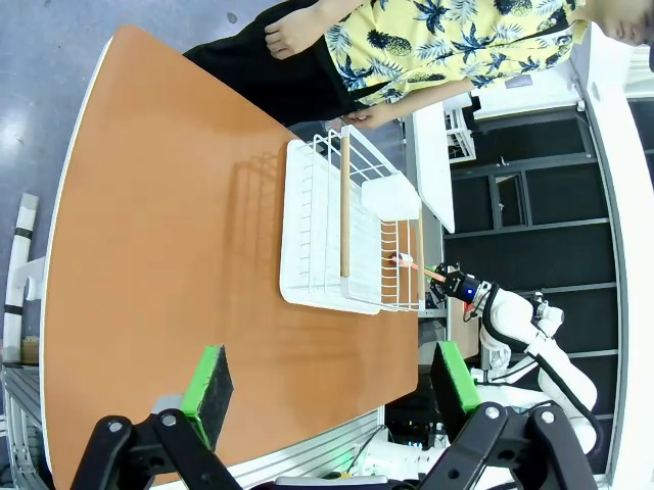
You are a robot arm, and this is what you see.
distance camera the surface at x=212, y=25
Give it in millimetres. In camera coordinates, the surface at x=212, y=25 has a depth of 1701 mm.
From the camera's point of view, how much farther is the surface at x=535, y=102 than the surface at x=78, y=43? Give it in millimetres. From the viewpoint, the surface at x=535, y=102 is farther than the surface at x=78, y=43 by approximately 2773 mm.
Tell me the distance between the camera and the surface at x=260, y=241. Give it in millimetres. The surface at x=260, y=241 lies at roughly 596 mm from the camera.
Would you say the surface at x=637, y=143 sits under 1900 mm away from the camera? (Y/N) N
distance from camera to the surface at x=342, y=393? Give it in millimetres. The range from the camera to the surface at x=342, y=393 is 781 mm.
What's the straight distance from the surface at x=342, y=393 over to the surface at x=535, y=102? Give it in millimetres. The Euclidean distance from the surface at x=342, y=393 to the surface at x=535, y=102 measures 4515 mm.
